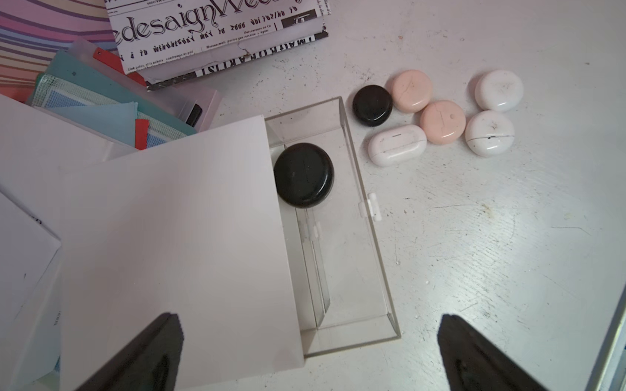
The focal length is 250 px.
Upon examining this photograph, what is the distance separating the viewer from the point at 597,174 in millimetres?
262

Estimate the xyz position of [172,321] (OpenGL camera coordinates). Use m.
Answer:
(-0.047, -0.040, -0.086)

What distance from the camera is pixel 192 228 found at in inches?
6.89

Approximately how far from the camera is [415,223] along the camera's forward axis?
0.286 meters

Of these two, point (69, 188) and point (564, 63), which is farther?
point (564, 63)

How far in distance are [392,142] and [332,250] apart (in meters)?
0.138

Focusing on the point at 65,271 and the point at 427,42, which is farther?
the point at 427,42

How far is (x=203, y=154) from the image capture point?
0.598 feet

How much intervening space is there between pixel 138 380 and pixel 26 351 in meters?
0.336

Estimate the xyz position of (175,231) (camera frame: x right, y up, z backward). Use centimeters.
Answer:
(-9.6, -2.3, -17.7)

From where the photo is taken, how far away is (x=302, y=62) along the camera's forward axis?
34.2 cm

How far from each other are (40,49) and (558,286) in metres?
0.694

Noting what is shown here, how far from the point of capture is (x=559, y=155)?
27.1 centimetres

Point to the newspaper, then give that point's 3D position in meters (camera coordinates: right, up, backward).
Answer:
(215,20), at (-0.117, 0.197, -0.296)

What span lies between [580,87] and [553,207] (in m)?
0.140

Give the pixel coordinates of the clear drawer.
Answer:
[349, 277]

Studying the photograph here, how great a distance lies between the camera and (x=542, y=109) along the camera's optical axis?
0.281 m

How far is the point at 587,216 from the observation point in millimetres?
258
